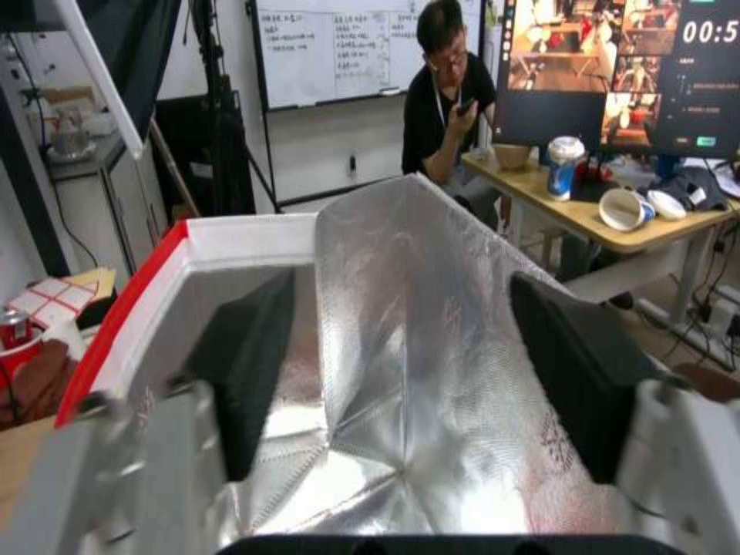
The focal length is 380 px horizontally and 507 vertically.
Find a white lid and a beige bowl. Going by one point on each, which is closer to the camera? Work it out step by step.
White lid: at (563, 149), depth ≈ 101.4 cm
Beige bowl: at (515, 159), depth ≈ 131.7 cm
Depths: 101.4 < 131.7
Answer: white lid
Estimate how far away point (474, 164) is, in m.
1.454
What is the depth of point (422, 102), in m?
1.810
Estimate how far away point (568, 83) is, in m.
1.025
